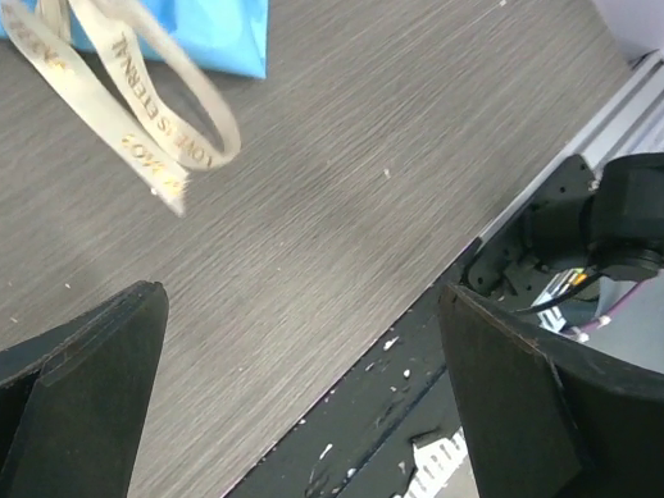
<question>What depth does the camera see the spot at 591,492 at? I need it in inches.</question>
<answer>From the viewpoint of this photo, the spot at 591,492 is 2.9in away.</answer>
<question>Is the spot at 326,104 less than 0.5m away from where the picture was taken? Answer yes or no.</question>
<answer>yes</answer>
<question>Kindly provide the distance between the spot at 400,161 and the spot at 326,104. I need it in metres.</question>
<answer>Between the spot at 400,161 and the spot at 326,104, the distance is 0.079m.</answer>
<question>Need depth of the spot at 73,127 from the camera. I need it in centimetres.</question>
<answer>The spot at 73,127 sits 31.1cm from the camera.</answer>
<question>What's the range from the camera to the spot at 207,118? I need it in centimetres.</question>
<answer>The spot at 207,118 appears at a camera distance of 35.1cm.</answer>
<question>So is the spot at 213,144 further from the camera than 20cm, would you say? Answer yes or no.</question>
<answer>yes</answer>
